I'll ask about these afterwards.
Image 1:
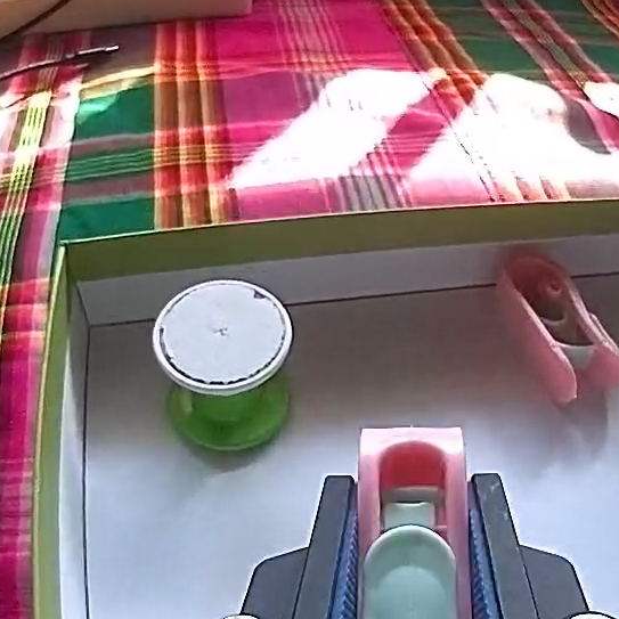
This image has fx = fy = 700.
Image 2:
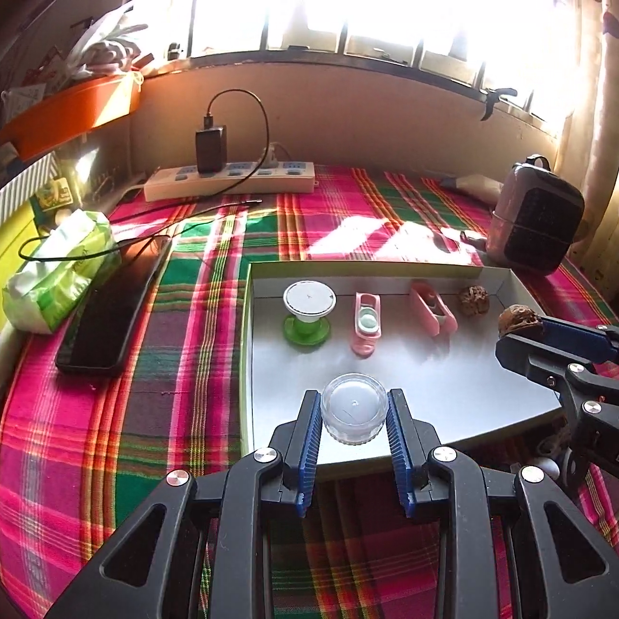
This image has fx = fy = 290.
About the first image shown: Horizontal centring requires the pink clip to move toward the left.
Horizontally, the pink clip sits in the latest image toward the right.
